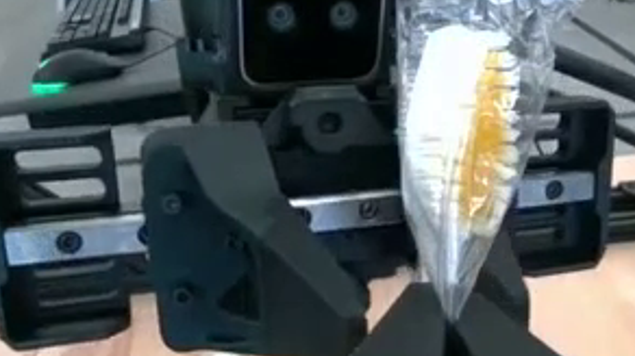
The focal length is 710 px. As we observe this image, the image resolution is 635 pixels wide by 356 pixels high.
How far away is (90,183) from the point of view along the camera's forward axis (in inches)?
7.61

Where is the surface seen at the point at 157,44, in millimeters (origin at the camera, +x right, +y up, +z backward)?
(-247, 209, -1130)

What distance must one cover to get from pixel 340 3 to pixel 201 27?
0.079 meters

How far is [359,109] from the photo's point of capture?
8.07 inches

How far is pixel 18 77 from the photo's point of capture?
103.5cm

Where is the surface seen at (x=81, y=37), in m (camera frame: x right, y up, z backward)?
(-0.356, 0.213, -1.107)

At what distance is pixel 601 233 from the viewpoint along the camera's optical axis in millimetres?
221

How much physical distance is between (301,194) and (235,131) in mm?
34

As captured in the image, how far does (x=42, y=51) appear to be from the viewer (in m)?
1.103

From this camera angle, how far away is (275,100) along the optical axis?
0.708 feet

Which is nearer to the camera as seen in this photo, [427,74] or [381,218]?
[427,74]

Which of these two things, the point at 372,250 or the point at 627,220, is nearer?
the point at 372,250

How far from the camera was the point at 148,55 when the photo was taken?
1.083 meters

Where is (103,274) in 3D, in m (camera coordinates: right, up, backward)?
(-0.057, -0.026, -0.195)

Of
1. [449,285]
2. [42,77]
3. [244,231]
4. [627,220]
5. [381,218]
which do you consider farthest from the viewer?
[42,77]

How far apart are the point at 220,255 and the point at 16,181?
0.056m

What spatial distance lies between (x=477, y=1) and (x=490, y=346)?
0.058 m

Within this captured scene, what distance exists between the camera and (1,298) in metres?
0.185

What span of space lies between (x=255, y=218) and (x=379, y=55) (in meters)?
0.083

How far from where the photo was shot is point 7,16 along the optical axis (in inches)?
183.23

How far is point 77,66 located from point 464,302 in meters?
0.987

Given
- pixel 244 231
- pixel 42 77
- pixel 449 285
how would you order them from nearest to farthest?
pixel 449 285, pixel 244 231, pixel 42 77

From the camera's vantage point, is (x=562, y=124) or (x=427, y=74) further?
(x=562, y=124)
